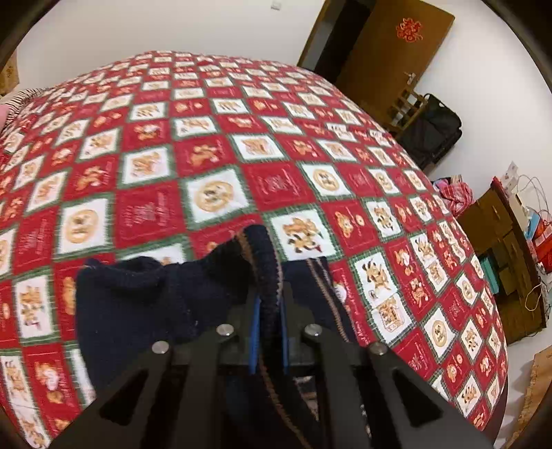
Q1. Depth difference? the spot at pixel <434, 172> vs. the spot at pixel <366, 298>.
[A] 59.3 centimeters
[B] 119.9 centimeters
A1. B

Q2. the spot at pixel <429, 336> further than 11 centimeters from cam
[A] No
[B] Yes
A2. B

Q3. Which is closest to the camera between the spot at pixel <179, 151> and the spot at pixel <334, 187>?
[A] the spot at pixel <334, 187>
[B] the spot at pixel <179, 151>
A3. B

Q4. the spot at pixel <241, 347> vs the spot at pixel <279, 78>, which is further away
[A] the spot at pixel <241, 347>
[B] the spot at pixel <279, 78>
A4. B

Q5. What is the distance between the spot at pixel <429, 336> and the spot at pixel <179, 151>, measured point to point?
[A] 50.6 centimeters
[B] 102.6 centimeters
[C] 12.3 centimeters
[D] 25.0 centimeters
A5. A

Q6. Tell me the distance between the spot at pixel <334, 187> and the spot at pixel <241, 347>.
[A] 133.3 centimeters
[B] 65.8 centimeters
[C] 16.1 centimeters
[D] 32.5 centimeters
A6. D

